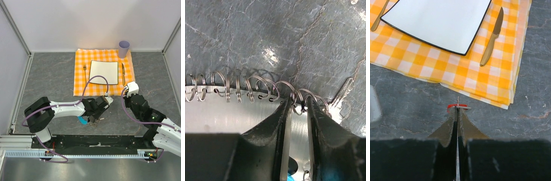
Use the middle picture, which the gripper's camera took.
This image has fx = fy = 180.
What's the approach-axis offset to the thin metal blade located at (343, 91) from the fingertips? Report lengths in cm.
1.0cm
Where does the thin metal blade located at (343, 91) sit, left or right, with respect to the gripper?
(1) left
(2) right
(2)
